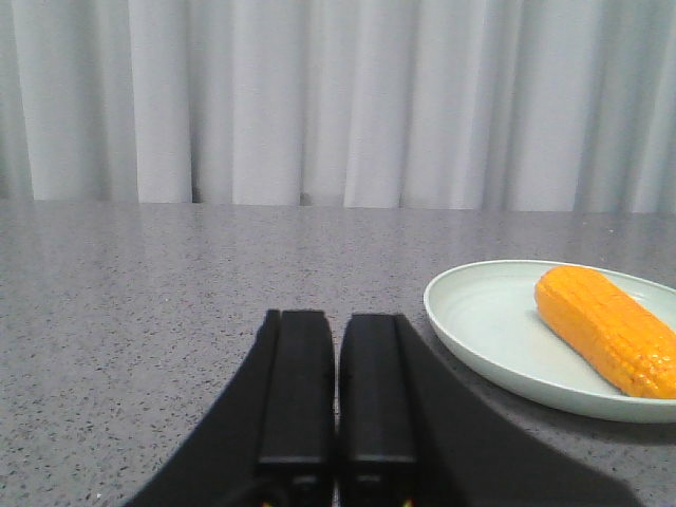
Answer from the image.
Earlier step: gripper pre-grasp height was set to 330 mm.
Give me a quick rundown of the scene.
A pale plate holding a yellow-orange, corn-like item sits on the right side of a grey speckled surface. The black gripper fingers reach in from the bottom of the view. A light grey pleated curtain hangs across the background.

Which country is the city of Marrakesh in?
Marrakesh is in Morocco.

What distance separates the plate at (481, 318) from the camera? Round it.
38 cm

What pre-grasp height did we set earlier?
330 mm

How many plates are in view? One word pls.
One

Point (128, 482) vs point (461, 292): is the first one farther from the camera? Reply YES or NO.
NO

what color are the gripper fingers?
The gripper fingers are black.

what depth is point (334, 93) at
Round it.
70 cm

Tell me: point (292, 456) or point (484, 169), which is nearer the camera?
point (292, 456)

